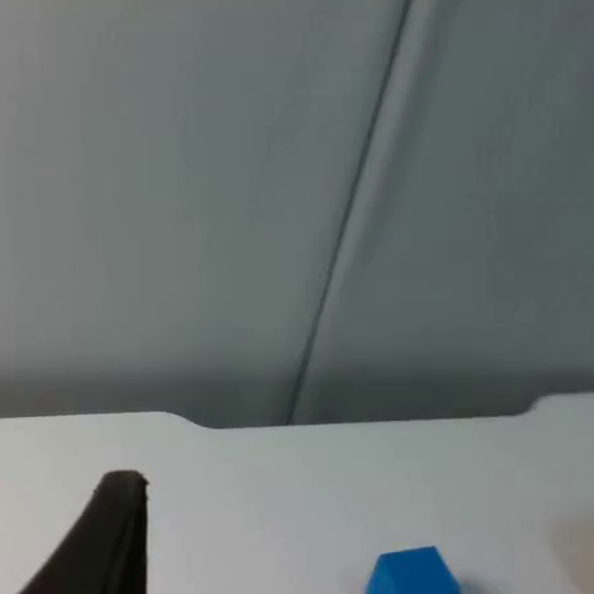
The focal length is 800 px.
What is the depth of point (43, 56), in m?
0.626
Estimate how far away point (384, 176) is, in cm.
73.6
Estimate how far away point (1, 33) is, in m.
0.611
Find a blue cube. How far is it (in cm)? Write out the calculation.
Location: (417, 571)
Endpoints: (374, 569), (448, 569)
Size in the image = 448 - 374 = 74 px
True size ≈ 5.6 cm
Depth = focal length * true size / size in the image = 800 * 5.6 / 74 = 60.5 cm
